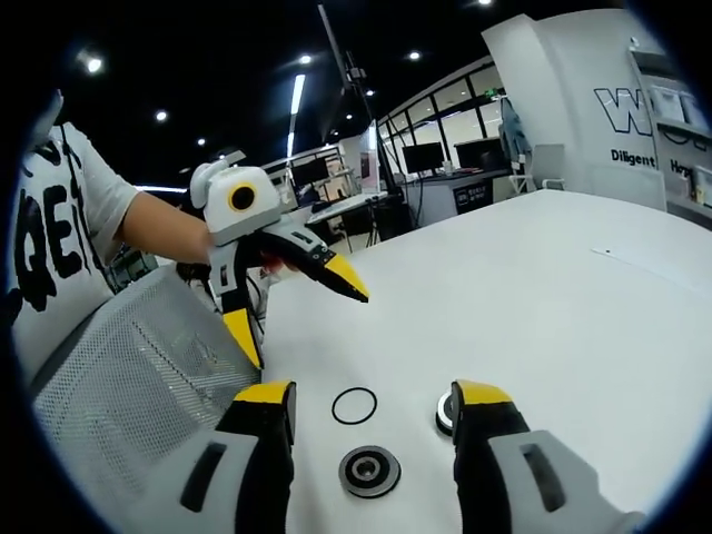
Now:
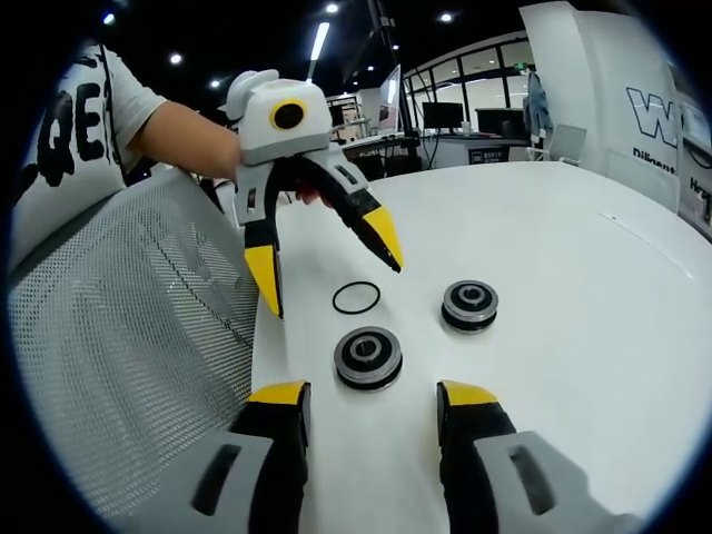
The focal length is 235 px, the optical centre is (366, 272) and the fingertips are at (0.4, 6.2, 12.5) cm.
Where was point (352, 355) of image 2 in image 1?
[354, 474]
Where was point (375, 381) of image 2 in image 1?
[378, 494]
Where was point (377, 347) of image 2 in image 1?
[376, 467]
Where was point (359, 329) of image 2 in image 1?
[359, 449]
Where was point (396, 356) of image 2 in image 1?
[394, 471]
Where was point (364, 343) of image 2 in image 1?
[364, 463]
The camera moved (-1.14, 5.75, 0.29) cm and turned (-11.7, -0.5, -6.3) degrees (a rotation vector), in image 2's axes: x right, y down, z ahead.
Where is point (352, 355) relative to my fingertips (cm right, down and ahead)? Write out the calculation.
Match in image 1: (354, 474)
Lens distortion: too large to triangulate
Estimated depth ≈ 13.5 cm
Right of the camera ≈ -0.9 cm
Down from the camera ≈ 4.9 cm
Offset = (right, down, depth) - fingertips = (-0.9, 4.9, 13.5) - (0.4, 6.2, 12.5) = (-1.3, -1.3, 1.0) cm
If I closed now, would that point be between the fingertips? maybe
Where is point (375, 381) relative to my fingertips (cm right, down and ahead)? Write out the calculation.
Match in image 1: (378, 494)
Lens distortion: too large to triangulate
Estimated depth ≈ 12.4 cm
Right of the camera ≈ 0.5 cm
Down from the camera ≈ 6.2 cm
Offset = (right, down, depth) - fingertips = (0.5, 6.2, 12.4) - (0.4, 6.2, 12.5) = (0.1, 0.0, -0.1) cm
If I closed now, would that point be between the fingertips? yes
